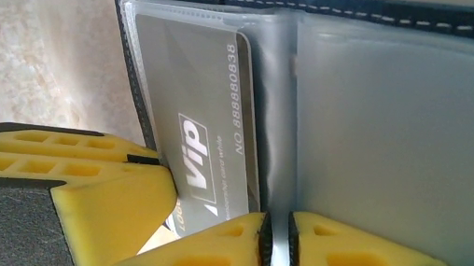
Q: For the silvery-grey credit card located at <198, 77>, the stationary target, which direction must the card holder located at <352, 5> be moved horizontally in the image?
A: Left
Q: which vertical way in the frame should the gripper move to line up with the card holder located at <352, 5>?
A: Up
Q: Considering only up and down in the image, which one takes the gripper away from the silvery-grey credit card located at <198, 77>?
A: Down
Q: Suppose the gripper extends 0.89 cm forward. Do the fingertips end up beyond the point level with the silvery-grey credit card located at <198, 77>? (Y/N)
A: N
